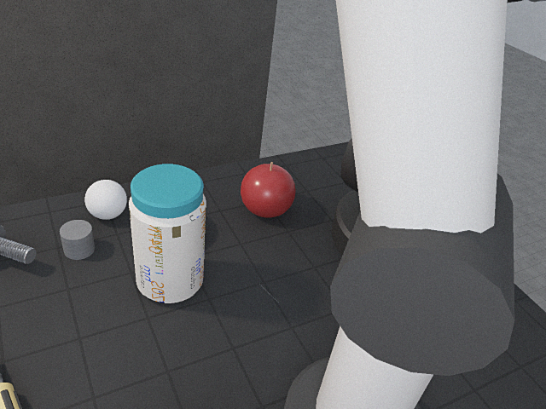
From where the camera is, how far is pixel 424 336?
22.5 cm

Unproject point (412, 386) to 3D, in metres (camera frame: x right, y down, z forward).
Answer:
(0.079, 0.103, 0.276)

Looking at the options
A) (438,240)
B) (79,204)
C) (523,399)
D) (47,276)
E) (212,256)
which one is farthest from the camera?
(79,204)

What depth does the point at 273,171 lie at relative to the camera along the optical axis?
54.0 centimetres

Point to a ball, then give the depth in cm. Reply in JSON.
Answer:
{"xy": [106, 199], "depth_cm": 50.7}

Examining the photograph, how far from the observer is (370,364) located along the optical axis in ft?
0.89

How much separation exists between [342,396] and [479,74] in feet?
0.70

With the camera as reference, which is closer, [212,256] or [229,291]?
[229,291]

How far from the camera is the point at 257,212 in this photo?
544 mm

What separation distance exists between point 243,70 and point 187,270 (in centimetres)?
59.3

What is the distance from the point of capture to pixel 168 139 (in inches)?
37.50

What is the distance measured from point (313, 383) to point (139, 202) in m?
0.19

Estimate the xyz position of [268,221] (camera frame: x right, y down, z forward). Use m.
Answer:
(-0.005, 0.020, 0.562)

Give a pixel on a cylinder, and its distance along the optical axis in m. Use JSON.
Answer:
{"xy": [77, 239], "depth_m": 0.470}

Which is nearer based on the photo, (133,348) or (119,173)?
(133,348)

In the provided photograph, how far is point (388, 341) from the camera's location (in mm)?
235

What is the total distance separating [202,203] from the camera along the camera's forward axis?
0.41 m

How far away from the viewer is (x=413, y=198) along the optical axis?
200mm

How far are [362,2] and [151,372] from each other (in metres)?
0.34
